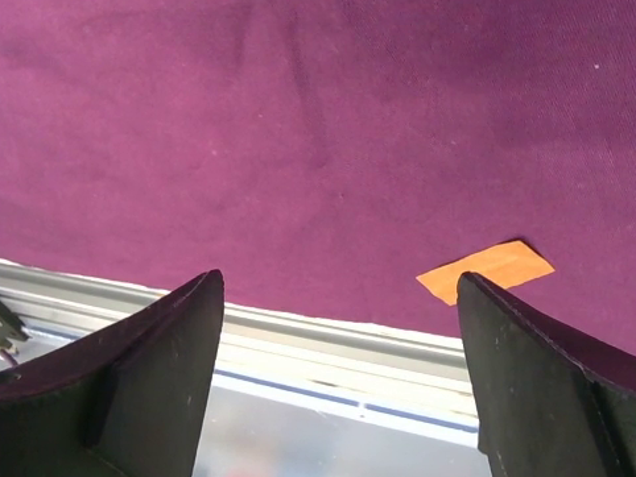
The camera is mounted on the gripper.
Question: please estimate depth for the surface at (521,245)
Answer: It's 19.9 cm away.

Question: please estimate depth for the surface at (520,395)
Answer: It's 9.6 cm away.

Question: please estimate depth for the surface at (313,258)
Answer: It's 25.4 cm away.

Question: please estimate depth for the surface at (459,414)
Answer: It's 33.8 cm away.

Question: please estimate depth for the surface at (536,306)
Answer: It's 22.6 cm away.

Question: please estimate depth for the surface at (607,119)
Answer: It's 14.8 cm away.

